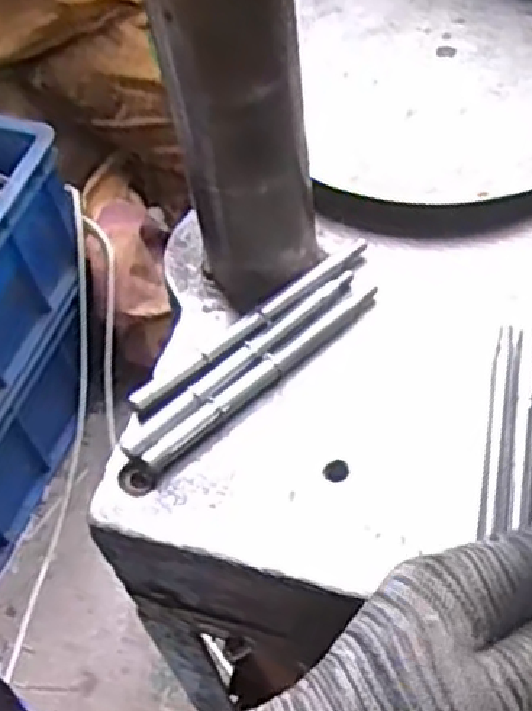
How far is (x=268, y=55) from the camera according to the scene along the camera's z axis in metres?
0.43

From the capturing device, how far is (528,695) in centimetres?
26.0

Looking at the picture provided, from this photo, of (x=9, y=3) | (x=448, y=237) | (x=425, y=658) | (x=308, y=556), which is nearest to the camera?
(x=425, y=658)

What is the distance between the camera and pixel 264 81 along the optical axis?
437 mm

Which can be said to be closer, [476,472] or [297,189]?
[476,472]

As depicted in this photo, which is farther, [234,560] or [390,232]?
[390,232]

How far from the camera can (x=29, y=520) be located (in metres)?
0.97

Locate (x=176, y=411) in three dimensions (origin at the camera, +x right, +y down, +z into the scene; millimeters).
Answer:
(-47, 30, 481)

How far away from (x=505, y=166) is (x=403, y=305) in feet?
0.36

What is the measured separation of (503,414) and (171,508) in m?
0.18

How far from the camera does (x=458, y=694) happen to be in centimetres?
26.0

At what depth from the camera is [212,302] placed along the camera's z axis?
541 millimetres

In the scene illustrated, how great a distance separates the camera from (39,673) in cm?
87.3

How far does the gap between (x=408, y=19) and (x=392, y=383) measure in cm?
28.6

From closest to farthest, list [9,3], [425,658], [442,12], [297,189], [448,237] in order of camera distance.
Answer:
[425,658], [297,189], [448,237], [442,12], [9,3]

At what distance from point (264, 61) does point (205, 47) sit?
2.8 centimetres

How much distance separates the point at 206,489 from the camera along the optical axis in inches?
18.33

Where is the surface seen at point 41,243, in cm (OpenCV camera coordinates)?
(-21.6, -10.4, 93.0)

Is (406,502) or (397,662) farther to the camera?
(406,502)

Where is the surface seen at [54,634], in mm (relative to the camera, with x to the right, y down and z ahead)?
(-212, 280, 895)

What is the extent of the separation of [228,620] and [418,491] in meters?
0.14

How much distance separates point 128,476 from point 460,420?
17.6 centimetres

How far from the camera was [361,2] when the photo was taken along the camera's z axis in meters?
0.66
